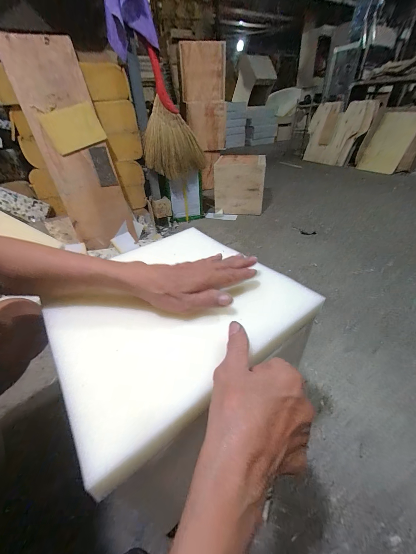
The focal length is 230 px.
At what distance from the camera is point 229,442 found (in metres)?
0.153

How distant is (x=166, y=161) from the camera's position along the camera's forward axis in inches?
45.29

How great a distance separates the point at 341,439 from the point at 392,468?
0.290 ft

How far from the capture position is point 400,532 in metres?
0.373

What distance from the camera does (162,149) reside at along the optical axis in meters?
1.109

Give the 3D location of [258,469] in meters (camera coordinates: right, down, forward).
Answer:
(0.033, 0.126, 0.148)

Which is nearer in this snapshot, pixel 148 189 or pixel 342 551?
pixel 342 551

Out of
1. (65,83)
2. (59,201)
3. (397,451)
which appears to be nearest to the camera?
(397,451)

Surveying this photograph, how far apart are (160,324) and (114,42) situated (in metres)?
1.270

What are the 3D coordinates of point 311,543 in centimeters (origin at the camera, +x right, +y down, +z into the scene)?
(16.9, 43.4, 36.8)

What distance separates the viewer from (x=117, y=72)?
0.937 m

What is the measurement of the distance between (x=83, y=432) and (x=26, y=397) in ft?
1.842

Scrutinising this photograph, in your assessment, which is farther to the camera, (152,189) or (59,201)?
(152,189)

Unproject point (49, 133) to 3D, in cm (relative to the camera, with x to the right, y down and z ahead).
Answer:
(-62.9, -57.1, 89.8)

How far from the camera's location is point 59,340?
0.270 meters

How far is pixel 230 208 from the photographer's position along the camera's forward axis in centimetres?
152.2

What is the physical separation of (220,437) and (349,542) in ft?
1.442

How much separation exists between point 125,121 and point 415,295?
4.456 ft

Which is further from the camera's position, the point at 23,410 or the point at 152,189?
the point at 152,189

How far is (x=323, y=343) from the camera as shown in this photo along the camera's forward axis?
674 mm

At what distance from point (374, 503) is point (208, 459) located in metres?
0.476

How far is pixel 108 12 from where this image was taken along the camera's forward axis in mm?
843

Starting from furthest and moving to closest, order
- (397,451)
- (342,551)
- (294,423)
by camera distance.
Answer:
(397,451) > (342,551) > (294,423)
